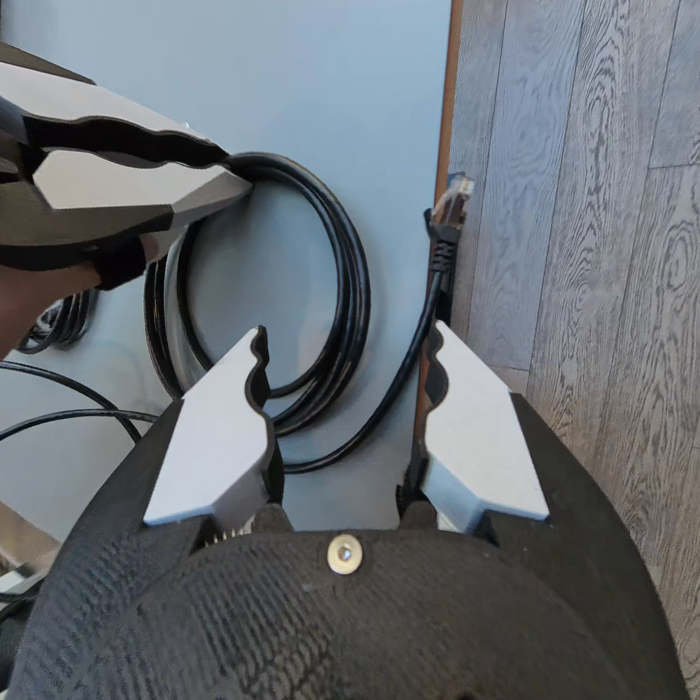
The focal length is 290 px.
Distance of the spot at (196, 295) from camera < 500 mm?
yep

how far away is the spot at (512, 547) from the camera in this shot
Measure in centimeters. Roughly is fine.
about 5 cm

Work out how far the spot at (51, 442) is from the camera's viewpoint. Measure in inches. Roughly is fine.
about 12 in

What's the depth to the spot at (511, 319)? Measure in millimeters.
about 789 mm

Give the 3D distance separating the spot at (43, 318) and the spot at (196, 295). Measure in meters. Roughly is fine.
about 0.20 m

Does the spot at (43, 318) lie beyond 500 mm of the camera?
nope

